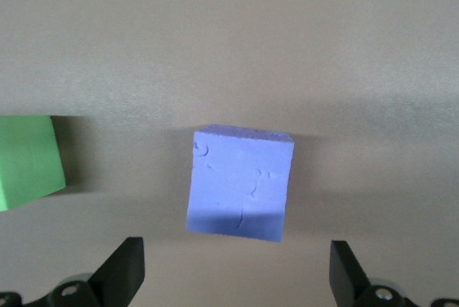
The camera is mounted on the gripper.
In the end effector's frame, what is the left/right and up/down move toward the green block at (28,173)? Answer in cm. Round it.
left by 15 centimetres / up by 3 centimetres
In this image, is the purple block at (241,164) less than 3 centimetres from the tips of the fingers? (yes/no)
no
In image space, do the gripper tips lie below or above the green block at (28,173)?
below
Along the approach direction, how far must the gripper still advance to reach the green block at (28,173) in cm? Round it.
roughly 5 centimetres
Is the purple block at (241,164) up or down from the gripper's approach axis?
up
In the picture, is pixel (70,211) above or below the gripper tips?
above
